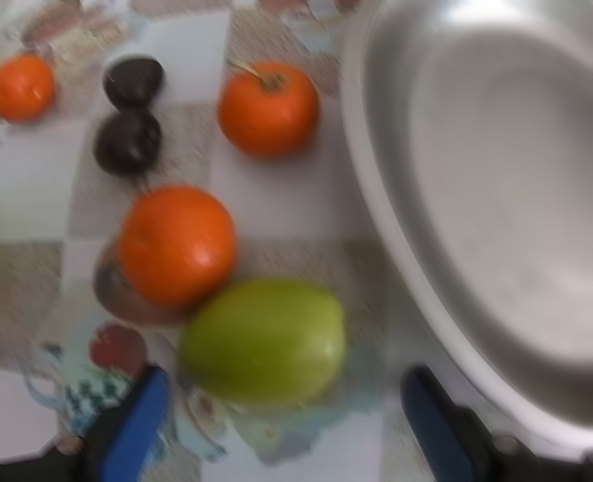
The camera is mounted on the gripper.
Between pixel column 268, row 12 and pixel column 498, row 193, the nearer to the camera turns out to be pixel column 498, row 193.
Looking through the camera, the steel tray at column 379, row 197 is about 0.101 m away.
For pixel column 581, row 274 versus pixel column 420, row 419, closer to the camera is pixel column 420, row 419.
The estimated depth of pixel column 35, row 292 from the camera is 0.132 m.
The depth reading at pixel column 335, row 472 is 0.113 m.
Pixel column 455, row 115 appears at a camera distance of 0.142 m.
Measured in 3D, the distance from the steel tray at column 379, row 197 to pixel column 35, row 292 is 0.147 m.
